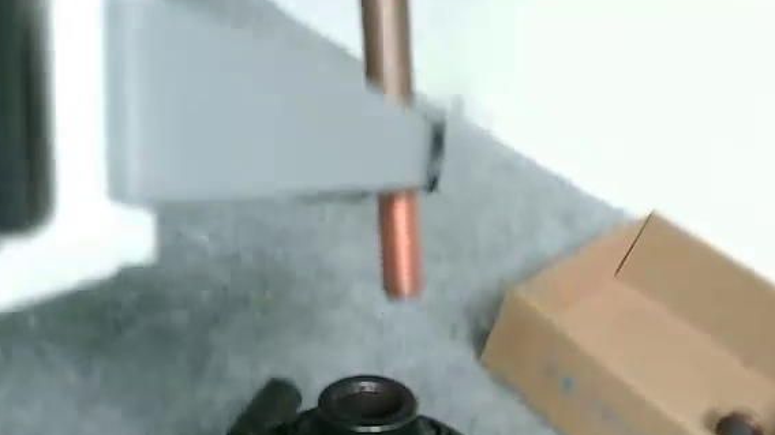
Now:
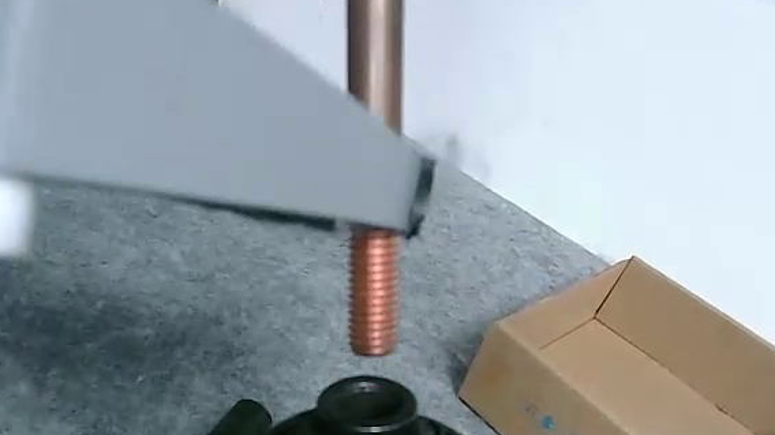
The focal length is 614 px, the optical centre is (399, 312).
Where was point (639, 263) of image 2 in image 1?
[659, 217]
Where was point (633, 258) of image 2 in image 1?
[654, 212]
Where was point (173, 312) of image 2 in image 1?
[206, 295]
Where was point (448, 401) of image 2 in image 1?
[469, 368]
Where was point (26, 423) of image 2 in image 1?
[77, 410]
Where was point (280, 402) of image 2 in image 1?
[311, 378]
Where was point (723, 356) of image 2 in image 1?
[746, 309]
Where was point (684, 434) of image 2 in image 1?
[706, 388]
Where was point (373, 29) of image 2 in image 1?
moved
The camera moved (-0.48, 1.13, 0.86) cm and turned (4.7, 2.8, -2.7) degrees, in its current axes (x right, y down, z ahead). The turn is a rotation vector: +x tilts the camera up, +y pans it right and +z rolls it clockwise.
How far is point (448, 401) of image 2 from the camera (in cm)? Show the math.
In image 1: (469, 368)
Lens distortion: small
Corrected for the turn = (469, 368) rotated by (-4.7, -2.8, 2.7) degrees = (435, 421)
Parallax in y = 421 − 401 = 20 px
Pixels from centre = 421 − 312 = 109 px
Depth = (focal length × move down − pixels from centre × move ahead) / parallax = (614 × 1.13 − 109 × 0.86) / 20 = (693.82 − 93.74) / 20 = 600.08 / 20 = 30.0 cm
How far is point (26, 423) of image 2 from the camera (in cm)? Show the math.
In image 1: (77, 410)
Lens distortion: small
Corrected for the turn = (77, 410) rotated by (-4.7, -2.8, 2.7) degrees = (26, 449)
Parallax in y = 449 − 423 = 26 px
Pixels from centre = 449 − 312 = 137 px
Depth = (focal length × move down − pixels from centre × move ahead) / parallax = (614 × 1.13 − 137 × 0.86) / 26 = (693.82 − 117.82) / 26 = 576 / 26 = 22.2 cm
